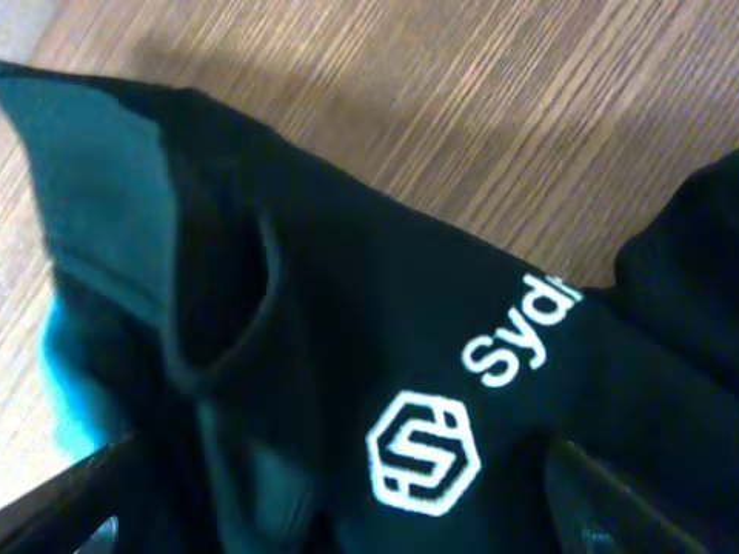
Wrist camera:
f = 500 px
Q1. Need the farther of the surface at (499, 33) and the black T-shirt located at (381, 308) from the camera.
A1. The surface at (499, 33), by depth.

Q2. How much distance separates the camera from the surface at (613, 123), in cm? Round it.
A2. Somewhere near 13 centimetres.

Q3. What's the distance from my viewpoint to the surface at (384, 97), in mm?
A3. Roughly 163 millimetres.

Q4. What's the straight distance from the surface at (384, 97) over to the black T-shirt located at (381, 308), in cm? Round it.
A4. Close to 8 centimetres.

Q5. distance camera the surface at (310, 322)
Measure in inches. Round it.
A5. It's about 5 inches away.

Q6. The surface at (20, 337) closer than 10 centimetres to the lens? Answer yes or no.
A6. no

